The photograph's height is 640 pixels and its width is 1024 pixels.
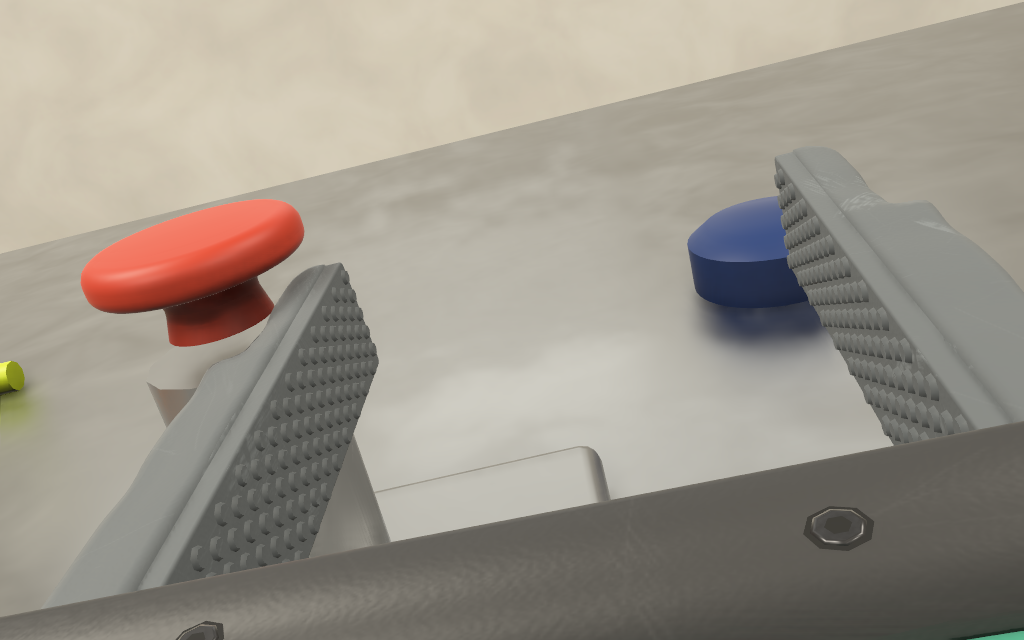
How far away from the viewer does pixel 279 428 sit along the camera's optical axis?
14.1 cm

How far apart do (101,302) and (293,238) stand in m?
0.037

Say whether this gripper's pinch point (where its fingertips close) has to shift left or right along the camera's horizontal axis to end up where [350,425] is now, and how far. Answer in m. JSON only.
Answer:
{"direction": "left", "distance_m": 0.040}

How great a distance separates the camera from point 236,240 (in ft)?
0.560

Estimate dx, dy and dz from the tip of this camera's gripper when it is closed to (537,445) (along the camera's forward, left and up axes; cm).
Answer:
(12.6, 0.2, -5.3)

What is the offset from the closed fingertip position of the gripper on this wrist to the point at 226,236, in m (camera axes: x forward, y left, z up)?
(-0.012, 0.064, 0.004)

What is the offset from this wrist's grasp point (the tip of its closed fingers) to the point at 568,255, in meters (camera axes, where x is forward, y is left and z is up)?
(0.295, -0.019, 0.022)

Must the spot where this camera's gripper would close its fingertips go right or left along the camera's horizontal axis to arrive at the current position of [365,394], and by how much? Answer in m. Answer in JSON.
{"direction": "left", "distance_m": 0.039}

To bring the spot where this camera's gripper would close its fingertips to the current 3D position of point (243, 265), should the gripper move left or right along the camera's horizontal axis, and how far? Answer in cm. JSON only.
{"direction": "left", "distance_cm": 6.0}

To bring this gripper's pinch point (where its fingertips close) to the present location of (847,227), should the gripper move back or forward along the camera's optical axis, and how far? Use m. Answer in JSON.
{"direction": "back", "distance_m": 0.048}

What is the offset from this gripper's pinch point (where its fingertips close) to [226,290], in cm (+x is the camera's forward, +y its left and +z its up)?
(-0.5, 6.6, -0.5)

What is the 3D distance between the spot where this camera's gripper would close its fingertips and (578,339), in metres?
0.198

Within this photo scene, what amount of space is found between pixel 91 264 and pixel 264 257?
1.39 inches

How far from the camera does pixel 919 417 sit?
10.7 centimetres

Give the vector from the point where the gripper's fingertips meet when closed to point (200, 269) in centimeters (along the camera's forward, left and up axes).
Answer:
(-1.9, 6.6, -0.2)

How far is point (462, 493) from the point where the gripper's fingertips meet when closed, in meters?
0.110

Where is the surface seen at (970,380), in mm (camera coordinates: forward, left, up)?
(96, -47, -6)

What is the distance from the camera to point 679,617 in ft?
0.206

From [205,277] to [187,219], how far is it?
0.114ft

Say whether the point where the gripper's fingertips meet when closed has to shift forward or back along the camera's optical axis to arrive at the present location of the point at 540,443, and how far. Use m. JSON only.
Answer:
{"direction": "forward", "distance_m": 0.127}
